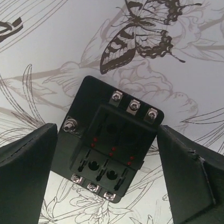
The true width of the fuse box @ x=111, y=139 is 6.9 cm.
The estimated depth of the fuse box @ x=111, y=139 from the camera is 15.3 cm.
